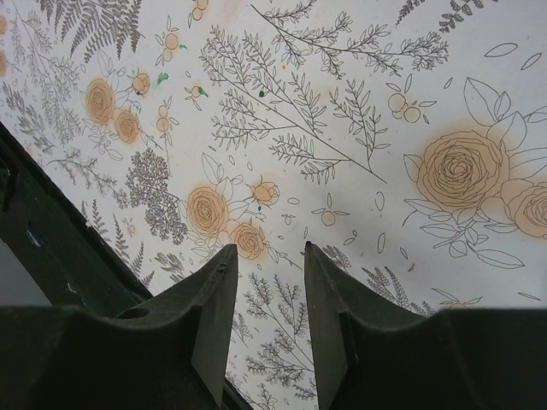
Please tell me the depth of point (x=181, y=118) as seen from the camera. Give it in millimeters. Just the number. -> 253
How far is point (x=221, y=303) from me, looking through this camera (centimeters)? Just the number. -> 10.3
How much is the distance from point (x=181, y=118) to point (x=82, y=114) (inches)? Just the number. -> 4.9
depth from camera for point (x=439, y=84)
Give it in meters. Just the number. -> 0.168
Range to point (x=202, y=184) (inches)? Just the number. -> 10.0
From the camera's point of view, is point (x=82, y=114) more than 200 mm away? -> Yes.
